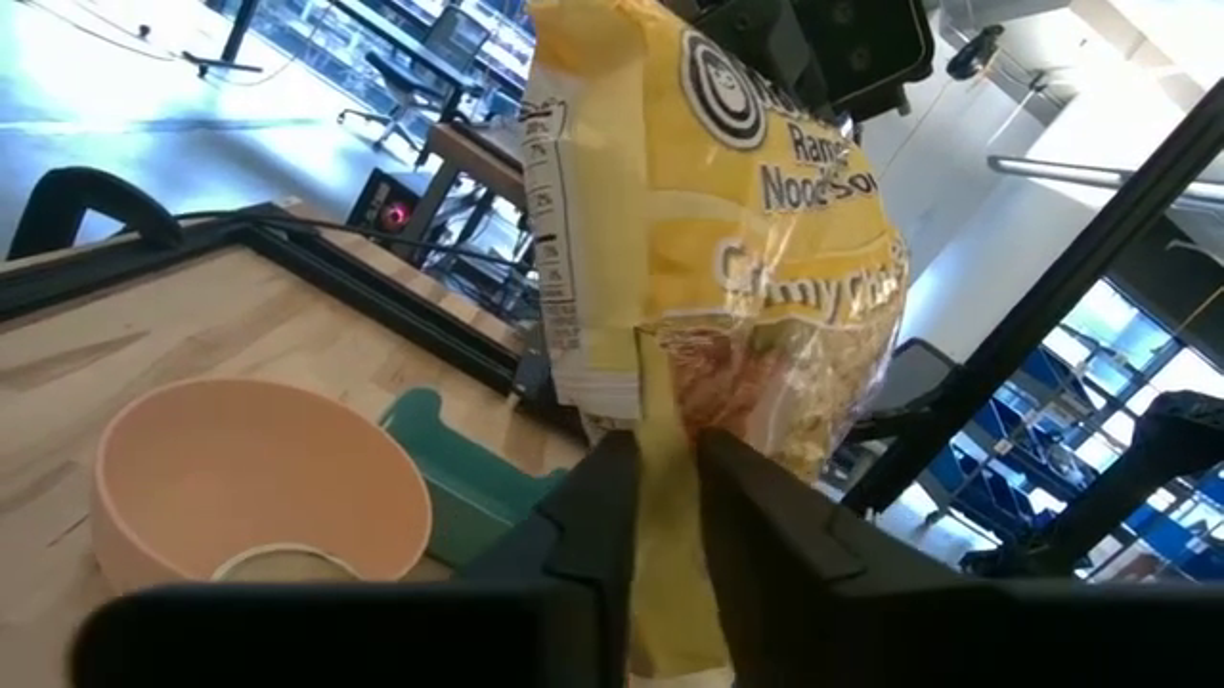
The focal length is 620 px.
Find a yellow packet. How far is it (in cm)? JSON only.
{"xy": [720, 249], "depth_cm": 10.7}
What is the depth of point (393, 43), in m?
3.772
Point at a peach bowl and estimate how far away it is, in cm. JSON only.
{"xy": [243, 467], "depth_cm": 34.3}
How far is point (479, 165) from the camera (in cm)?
184.7
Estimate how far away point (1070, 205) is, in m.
3.571
